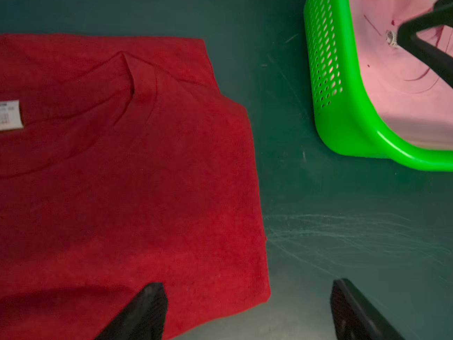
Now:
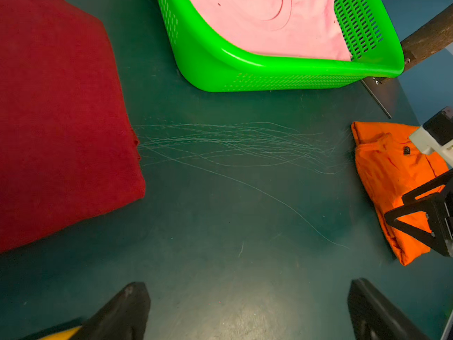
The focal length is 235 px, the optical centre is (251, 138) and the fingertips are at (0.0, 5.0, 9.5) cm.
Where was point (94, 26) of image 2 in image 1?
[241, 117]
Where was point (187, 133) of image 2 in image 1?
[306, 225]
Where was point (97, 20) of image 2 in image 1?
[244, 109]
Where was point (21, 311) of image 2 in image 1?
out of view
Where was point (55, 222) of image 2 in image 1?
[197, 321]
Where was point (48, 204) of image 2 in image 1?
[193, 306]
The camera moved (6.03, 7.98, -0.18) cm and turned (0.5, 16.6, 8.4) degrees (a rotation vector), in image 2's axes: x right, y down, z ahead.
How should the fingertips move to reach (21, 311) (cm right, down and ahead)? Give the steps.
In image 1: out of view, so can't triangulate
Estimated depth ~ 14.1 cm
Right of the camera ~ -13.9 cm
Down from the camera ~ 9.8 cm
From the fingertips = (right, down, depth) - fingertips = (-13.9, 9.8, 14.1) - (0.0, 5.0, 9.5) = (-13.9, 4.8, 4.6) cm
Between the fingers? no
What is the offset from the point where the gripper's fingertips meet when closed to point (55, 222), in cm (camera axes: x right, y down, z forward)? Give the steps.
In image 1: (197, 321)
Lens distortion: small
Without the rotation = (197, 321) rotated by (-0.5, -16.6, -8.4) degrees = (150, 355)
Shift in y = 355 - 222 = 133 px
Pixels from centre = 355 - 138 = 217 px
Depth = (focal length * move down - pixels from centre * move ahead) / shift = (235 * 7.98 - 217 * (-0.18)) / 133 = (1875.3 - (-39.06)) / 133 = 1914.36 / 133 = 14.4 cm
Right of the camera ~ -12.1 cm
Down from the camera ~ 4.8 cm
From the fingertips = (right, down, depth) - fingertips = (-12.1, 4.8, 14.4) - (0.0, 5.0, 9.5) = (-12.1, -0.2, 4.9) cm
Between the fingers? no
